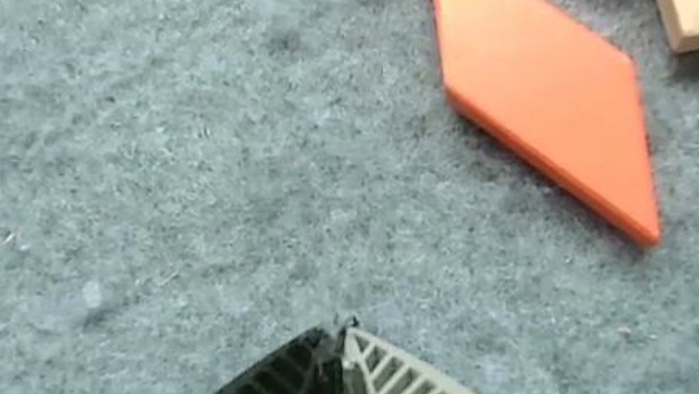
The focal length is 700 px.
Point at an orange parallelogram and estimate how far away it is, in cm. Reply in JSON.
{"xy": [544, 81], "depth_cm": 13.0}
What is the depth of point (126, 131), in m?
0.154
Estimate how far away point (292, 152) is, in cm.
14.7
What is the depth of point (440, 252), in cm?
14.0
